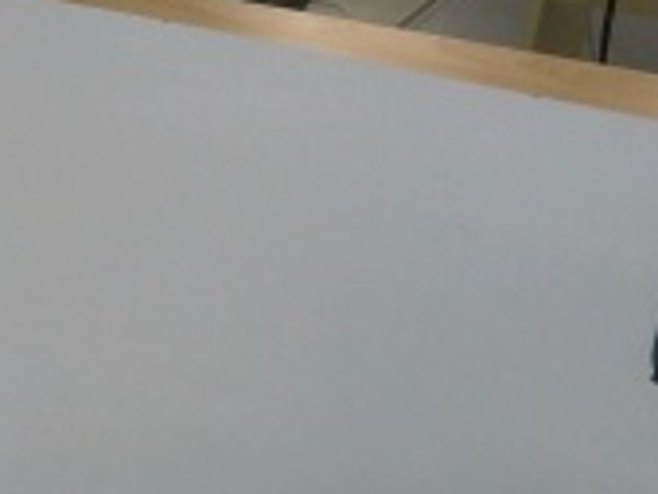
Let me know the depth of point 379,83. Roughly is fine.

~410 millimeters

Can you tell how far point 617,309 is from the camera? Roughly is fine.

~278 millimeters

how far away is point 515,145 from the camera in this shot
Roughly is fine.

~364 millimeters

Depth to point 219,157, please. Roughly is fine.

~344 millimeters

